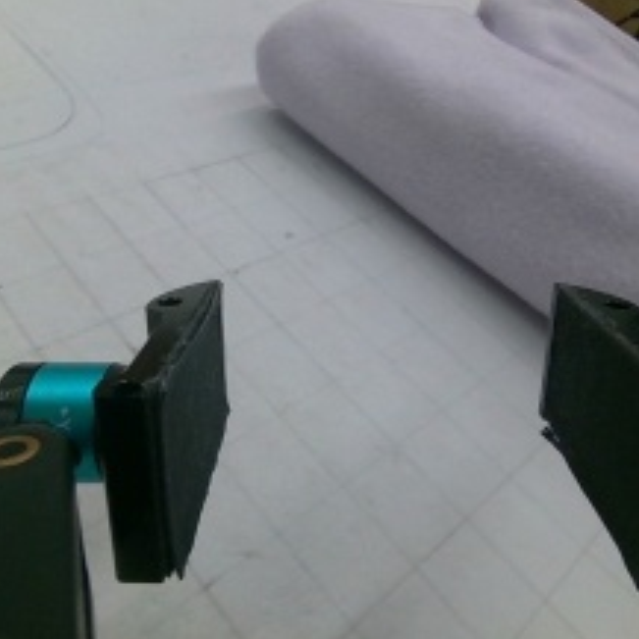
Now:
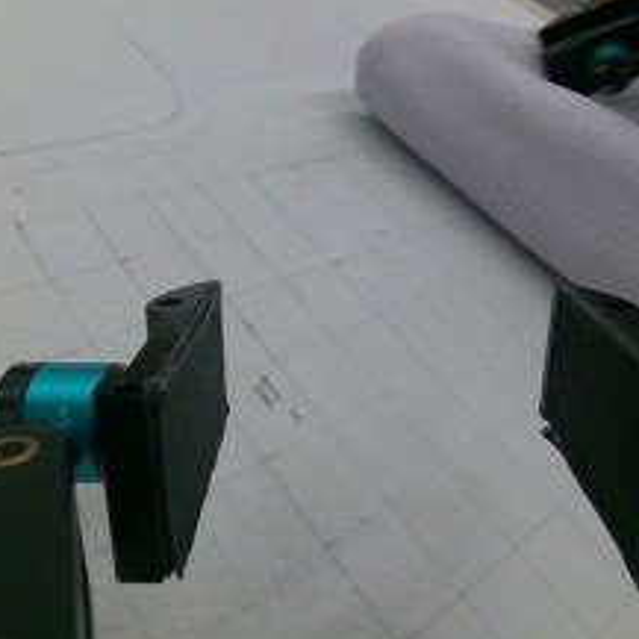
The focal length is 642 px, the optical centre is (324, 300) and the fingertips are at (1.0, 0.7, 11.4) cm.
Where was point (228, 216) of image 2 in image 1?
[118, 229]
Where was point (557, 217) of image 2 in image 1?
[466, 209]
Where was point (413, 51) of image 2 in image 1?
[310, 41]
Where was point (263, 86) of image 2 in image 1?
[166, 86]
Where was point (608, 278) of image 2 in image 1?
[521, 269]
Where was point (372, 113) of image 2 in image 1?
[279, 108]
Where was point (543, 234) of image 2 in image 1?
[455, 226]
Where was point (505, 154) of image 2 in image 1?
[407, 145]
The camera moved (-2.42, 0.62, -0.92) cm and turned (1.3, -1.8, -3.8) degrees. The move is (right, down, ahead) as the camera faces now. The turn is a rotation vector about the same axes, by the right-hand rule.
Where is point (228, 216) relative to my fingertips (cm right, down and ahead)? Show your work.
In image 1: (118, 229)
Lens distortion: small
Corrected for the turn = (118, 229) rotated by (-1.3, 1.8, 3.8) degrees = (145, 232)
Disparity in x = 145 - 228 = -83 px
Pixels from centre = 145 - 324 = -179 px
Depth = (focal length × move right - pixels from centre × move ahead) / disparity = (642 × (-2.42) - (-179) × (-0.92)) / (-83) = (-1553.64 - 164.68) / (-83) = -1718.32 / (-83) = 20.7 cm
Right of the camera = (x - centre x) × depth / focal length = (228 - 324) × 20.7 / 642 = -3.1 cm
Down from the camera = (y - centre y) × depth / focal length = (216 - 300) × 20.7 / 642 = -2.7 cm
From the fingertips = (right, down, depth) - fingertips = (-3.1, -2.7, 20.7) - (1.0, 0.7, 11.4) = (-4.1, -3.4, 9.3) cm
Between the fingers? no
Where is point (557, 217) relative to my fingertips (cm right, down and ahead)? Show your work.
In image 1: (466, 209)
Lens distortion: small
Corrected for the turn = (466, 209) rotated by (-1.3, 1.8, 3.8) degrees = (492, 233)
Disparity in x = 492 - 557 = -65 px
Pixels from centre = 492 - 324 = 168 px
Depth = (focal length × move right - pixels from centre × move ahead) / disparity = (642 × (-2.42) - 168 × (-0.92)) / (-65) = (-1553.64 - (-154.56)) / (-65) = -1399.08 / (-65) = 21.5 cm
Right of the camera = (x - centre x) × depth / focal length = (557 - 324) × 21.5 / 642 = 7.8 cm
Down from the camera = (y - centre y) × depth / focal length = (217 - 300) × 21.5 / 642 = -2.8 cm
From the fingertips = (right, down, depth) - fingertips = (7.8, -2.8, 21.5) - (1.0, 0.7, 11.4) = (6.8, -3.5, 10.1) cm
Between the fingers? no
